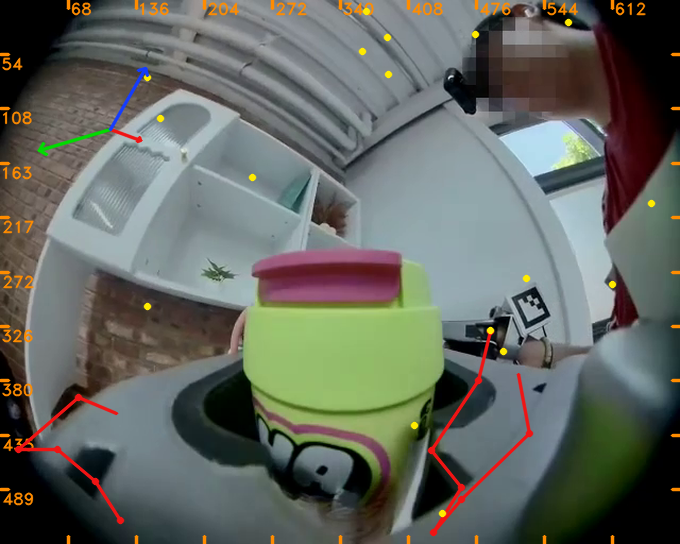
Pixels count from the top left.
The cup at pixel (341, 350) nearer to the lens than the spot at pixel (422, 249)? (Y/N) Y
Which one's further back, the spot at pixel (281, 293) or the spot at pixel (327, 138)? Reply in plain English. Out of the spot at pixel (281, 293) and the spot at pixel (327, 138), the one further from the camera is the spot at pixel (327, 138).
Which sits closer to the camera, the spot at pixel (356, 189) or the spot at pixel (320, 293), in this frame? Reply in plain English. In the comparison between the spot at pixel (356, 189) and the spot at pixel (320, 293), the closer to the camera is the spot at pixel (320, 293).
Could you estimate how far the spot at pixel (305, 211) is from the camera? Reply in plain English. In this image, the depth of the spot at pixel (305, 211) is roughly 0.565 m.
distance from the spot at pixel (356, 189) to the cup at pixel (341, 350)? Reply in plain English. A string stretched from the spot at pixel (356, 189) to the cup at pixel (341, 350) would measure 1.432 m.
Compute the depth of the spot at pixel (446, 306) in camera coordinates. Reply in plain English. As far as I can tell, the spot at pixel (446, 306) is 0.589 m from the camera.
